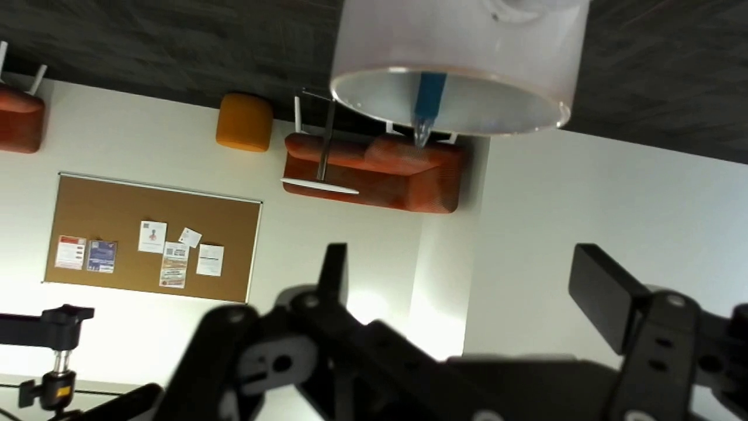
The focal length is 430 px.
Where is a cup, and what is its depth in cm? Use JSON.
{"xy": [467, 41], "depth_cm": 12.5}
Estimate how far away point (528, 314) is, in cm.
312.7
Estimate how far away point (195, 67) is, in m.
3.225
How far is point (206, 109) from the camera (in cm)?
443.7
